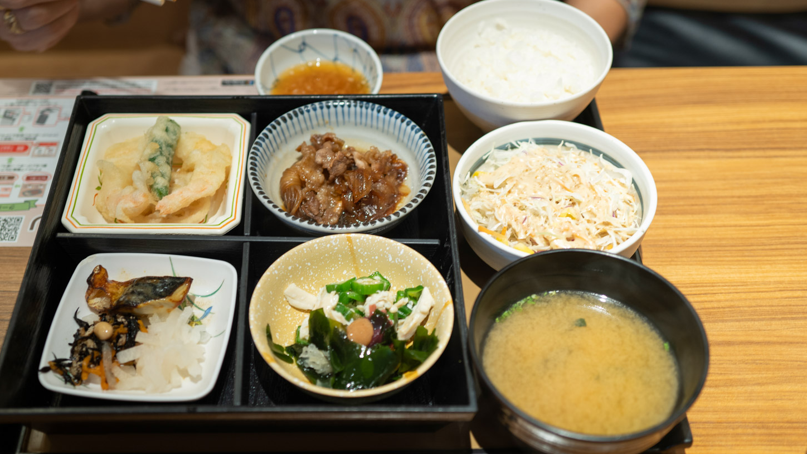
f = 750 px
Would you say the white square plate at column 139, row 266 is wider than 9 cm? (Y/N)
Y
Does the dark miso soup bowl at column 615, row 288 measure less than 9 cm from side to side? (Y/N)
N
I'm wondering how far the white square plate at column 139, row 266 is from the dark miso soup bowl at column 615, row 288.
Approximately 26.5 cm
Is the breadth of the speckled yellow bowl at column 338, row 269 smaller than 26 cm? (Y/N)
Y
